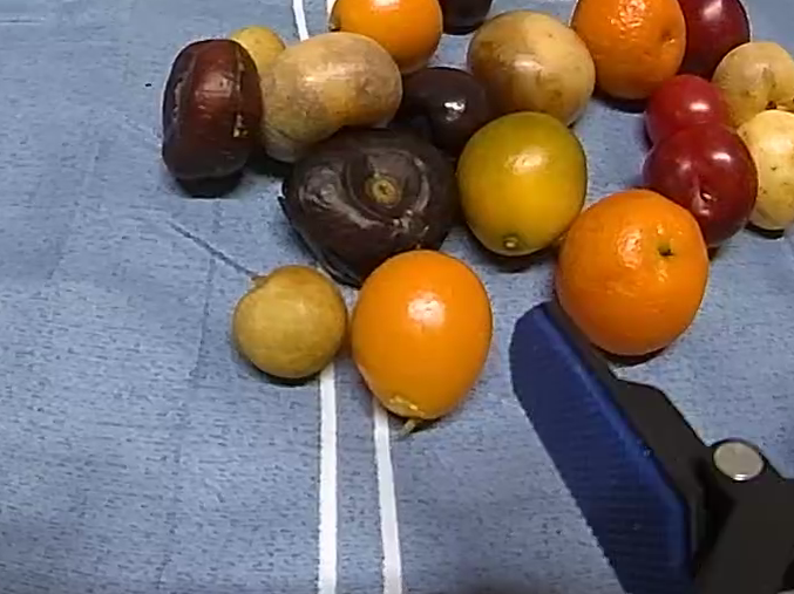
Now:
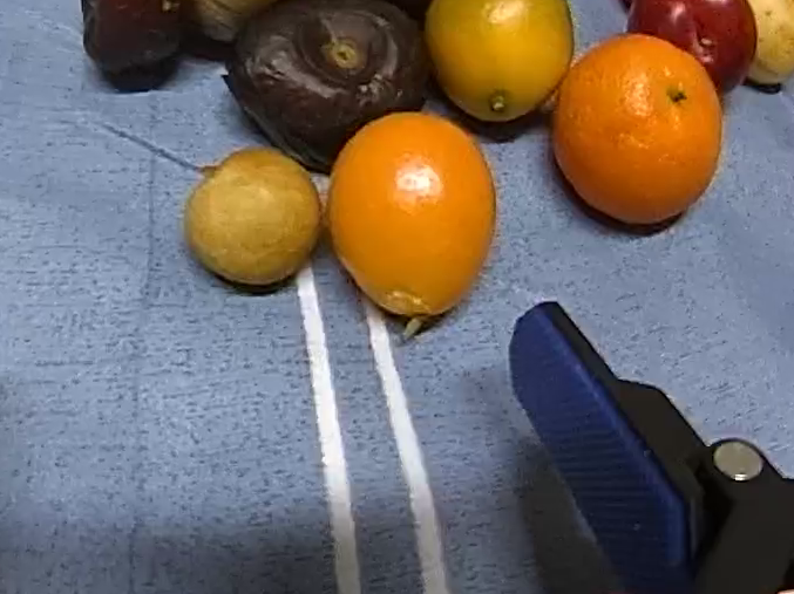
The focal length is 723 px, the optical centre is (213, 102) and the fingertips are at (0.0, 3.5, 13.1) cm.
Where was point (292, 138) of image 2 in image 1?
[331, 256]
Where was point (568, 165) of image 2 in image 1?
[565, 300]
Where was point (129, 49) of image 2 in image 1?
[202, 165]
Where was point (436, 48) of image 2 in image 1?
[465, 188]
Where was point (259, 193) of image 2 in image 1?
[297, 307]
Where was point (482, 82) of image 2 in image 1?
[499, 223]
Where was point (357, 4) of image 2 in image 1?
[401, 143]
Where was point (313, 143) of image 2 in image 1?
[348, 262]
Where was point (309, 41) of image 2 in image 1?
[354, 176]
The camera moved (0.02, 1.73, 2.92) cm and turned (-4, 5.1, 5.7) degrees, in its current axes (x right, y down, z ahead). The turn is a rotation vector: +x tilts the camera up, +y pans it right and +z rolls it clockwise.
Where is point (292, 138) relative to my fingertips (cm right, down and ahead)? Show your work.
Match in image 1: (331, 256)
Lens distortion: too large to triangulate
Depth by eye ≈ 16.0 cm
Right of the camera = (x - centre x) * depth / focal length = (292 - 213) * 16.0 / 723 = 1.7 cm
Down from the camera = (y - centre y) * depth / focal length = (138 - 102) * 16.0 / 723 = 0.8 cm
From the fingertips = (right, down, depth) - fingertips = (1.7, 0.8, 16.0) - (0.0, 3.5, 13.1) = (1.7, -2.7, 2.9) cm
Between the fingers? no
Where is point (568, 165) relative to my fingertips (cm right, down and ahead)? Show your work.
Match in image 1: (565, 300)
Lens distortion: too large to triangulate
Depth by eye ≈ 15.0 cm
Right of the camera ≈ 8.1 cm
Down from the camera ≈ 1.4 cm
From the fingertips = (right, down, depth) - fingertips = (8.1, 1.4, 15.0) - (0.0, 3.5, 13.1) = (8.1, -2.1, 1.9) cm
Between the fingers? no
